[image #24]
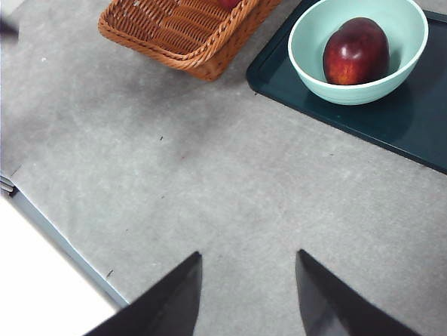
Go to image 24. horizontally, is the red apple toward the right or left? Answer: right
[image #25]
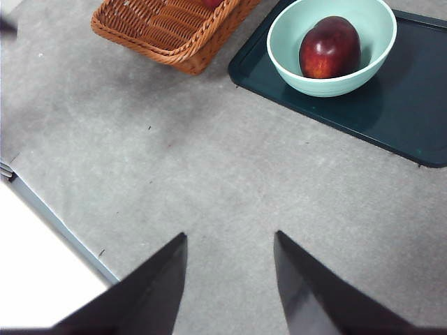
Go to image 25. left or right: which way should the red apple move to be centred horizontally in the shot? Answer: left
